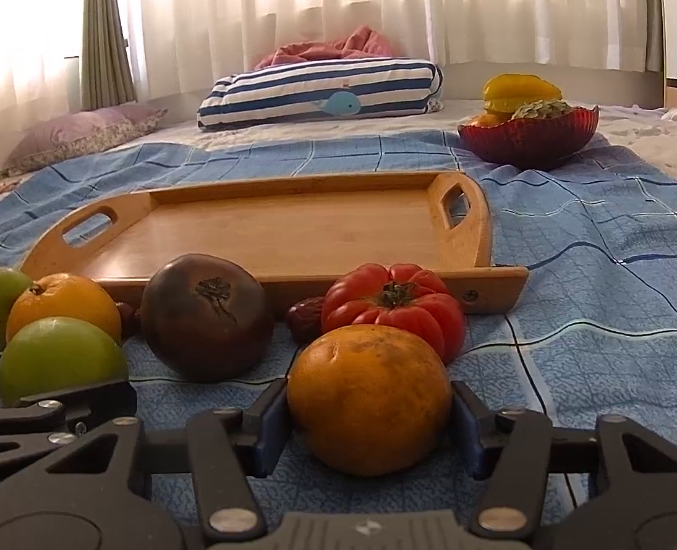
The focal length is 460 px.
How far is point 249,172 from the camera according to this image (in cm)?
63.7

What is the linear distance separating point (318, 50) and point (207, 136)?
51.3 centimetres

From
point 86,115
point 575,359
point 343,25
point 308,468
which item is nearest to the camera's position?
point 308,468

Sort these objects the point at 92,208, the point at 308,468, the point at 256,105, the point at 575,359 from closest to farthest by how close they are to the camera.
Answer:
the point at 308,468
the point at 575,359
the point at 92,208
the point at 256,105

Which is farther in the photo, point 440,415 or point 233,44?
point 233,44

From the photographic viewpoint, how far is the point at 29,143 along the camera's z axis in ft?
4.286

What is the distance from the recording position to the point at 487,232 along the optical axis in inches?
10.67

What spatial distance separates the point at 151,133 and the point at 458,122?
122.3 cm

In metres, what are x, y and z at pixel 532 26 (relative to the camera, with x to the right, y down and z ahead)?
(0.731, -0.962, 1.478)

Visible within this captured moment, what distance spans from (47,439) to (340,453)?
0.255 feet

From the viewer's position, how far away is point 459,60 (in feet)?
5.177

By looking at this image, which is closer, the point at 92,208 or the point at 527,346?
the point at 527,346

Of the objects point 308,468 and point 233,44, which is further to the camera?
point 233,44

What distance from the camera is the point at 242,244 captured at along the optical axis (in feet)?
1.170

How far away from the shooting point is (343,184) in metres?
0.470

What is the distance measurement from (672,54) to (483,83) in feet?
2.493

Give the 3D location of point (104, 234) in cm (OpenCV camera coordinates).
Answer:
(-22.4, -3.9, 40.1)

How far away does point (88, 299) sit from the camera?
21.4 centimetres

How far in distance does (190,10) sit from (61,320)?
6.327 feet

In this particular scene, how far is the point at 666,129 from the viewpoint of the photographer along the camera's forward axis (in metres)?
0.855

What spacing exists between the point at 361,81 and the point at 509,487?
1.246 m

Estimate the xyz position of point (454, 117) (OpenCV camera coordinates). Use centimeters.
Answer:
(29.6, -41.0, 112.0)

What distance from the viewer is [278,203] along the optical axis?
456mm
